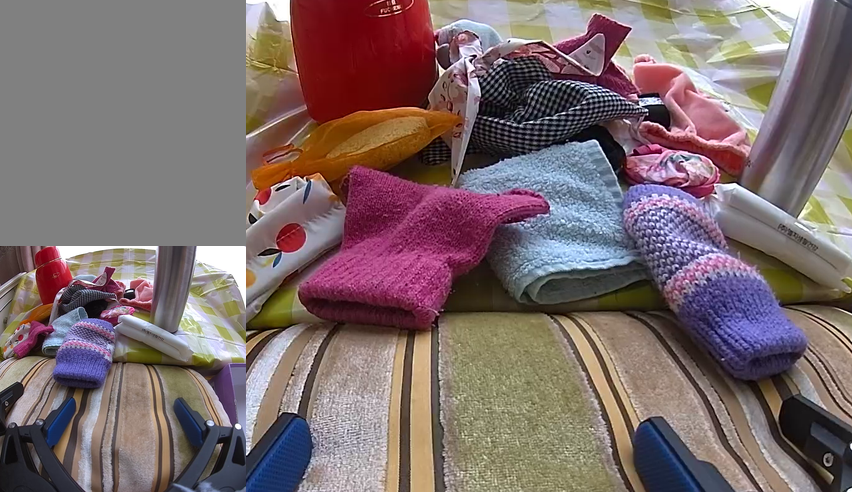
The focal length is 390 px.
1. What's the camera depth reading for the red bottle at (360,5)? Give it in inches.
9.3
2. Estimate the camera's range to the spot at pixel (351,189). Give it in inches.
8.0
3. Of the spot at pixel (470,117) and the spot at pixel (618,168), which lies nearer to the camera?
spot at pixel (470,117)
